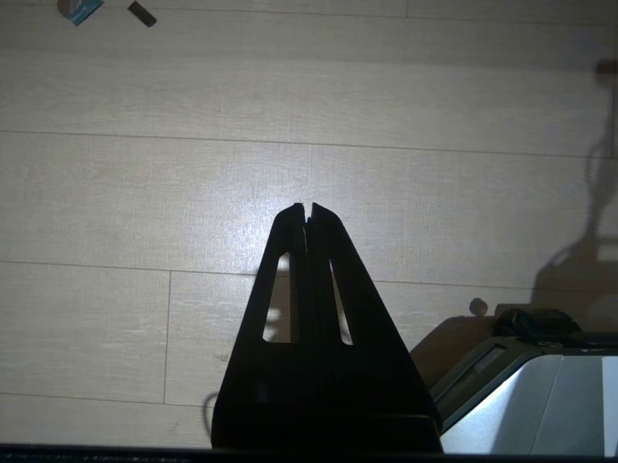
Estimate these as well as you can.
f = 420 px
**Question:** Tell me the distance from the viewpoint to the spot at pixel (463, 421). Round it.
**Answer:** About 0.38m from the camera.

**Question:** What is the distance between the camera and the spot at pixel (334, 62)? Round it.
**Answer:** Roughly 0.63m from the viewpoint.

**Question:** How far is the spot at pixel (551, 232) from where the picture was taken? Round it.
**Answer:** Around 0.65m.

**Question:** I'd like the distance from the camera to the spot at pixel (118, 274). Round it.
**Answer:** 0.60m, roughly.

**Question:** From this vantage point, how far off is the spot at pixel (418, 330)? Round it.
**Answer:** Looks like 0.63m.

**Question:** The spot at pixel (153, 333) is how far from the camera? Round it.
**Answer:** 0.60m, roughly.

